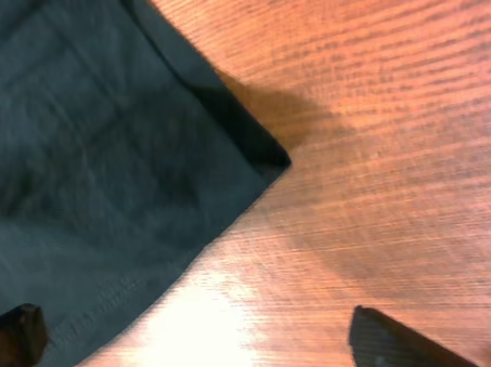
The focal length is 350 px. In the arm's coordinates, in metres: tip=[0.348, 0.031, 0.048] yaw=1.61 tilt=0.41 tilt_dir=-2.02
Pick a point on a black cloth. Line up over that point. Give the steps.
Black cloth: at (64, 155)
Going straight down, the gripper lands at: (248, 244)
Error right in the image: about -0.089 m
Error up in the image: about 0.035 m
Image right, in the arm's axes = (cos(yaw), sin(yaw)) = (cos(1.61), sin(1.61)) = (-0.039, 0.999)
Image up, in the arm's axes = (-sin(yaw), cos(yaw)) = (-0.999, -0.039)
Move = error right * image right + error up * image up = -0.089 * (-0.039, 0.999) + 0.035 * (-0.999, -0.039) = (-0.031, -0.090) m
Goal = tip + move = (0.348, 0.031) + (-0.031, -0.090) = (0.317, -0.059) m
Distance to move = sqrt((-0.031)^2 + (-0.090)^2) = 0.095 m
Lined up before the move (within 0.02 m)? 0.095 >= 0.02, so no
